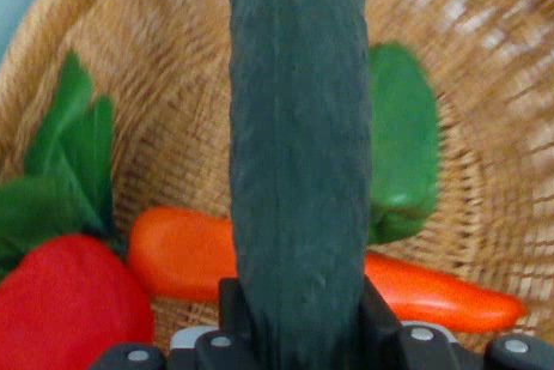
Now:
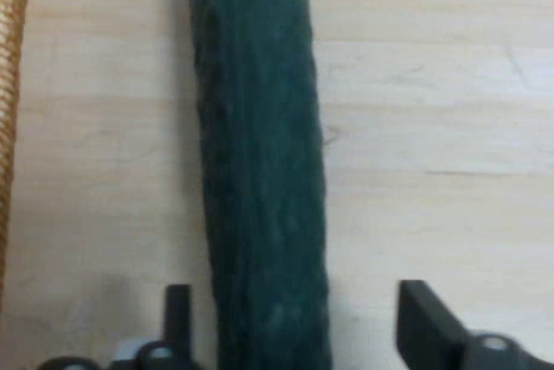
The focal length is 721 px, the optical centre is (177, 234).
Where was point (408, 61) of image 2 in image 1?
out of view
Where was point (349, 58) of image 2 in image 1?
out of view
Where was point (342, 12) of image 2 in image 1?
out of view
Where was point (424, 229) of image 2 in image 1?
out of view
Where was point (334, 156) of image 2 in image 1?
out of view
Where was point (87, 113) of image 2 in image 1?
out of view
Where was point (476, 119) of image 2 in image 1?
out of view
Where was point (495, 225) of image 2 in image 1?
out of view
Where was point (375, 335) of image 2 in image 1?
out of view
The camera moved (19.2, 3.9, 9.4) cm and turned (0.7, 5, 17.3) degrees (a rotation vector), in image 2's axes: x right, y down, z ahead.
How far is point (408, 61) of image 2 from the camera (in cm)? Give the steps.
Match in image 1: out of view, so can't triangulate
Depth ~ 26.4 cm
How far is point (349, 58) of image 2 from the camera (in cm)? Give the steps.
Match in image 1: out of view, so can't triangulate
Depth ~ 26.5 cm
